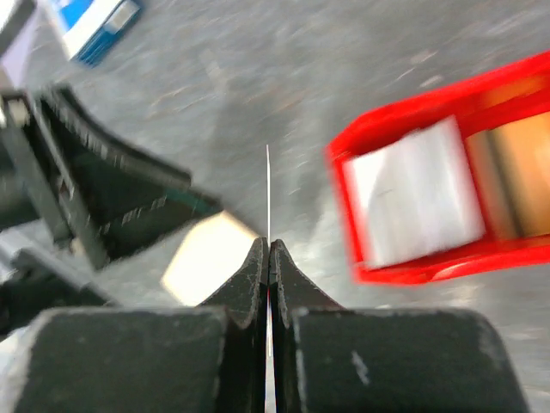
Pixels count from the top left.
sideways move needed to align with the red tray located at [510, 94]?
right 166 mm
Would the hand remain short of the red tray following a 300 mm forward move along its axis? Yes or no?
no
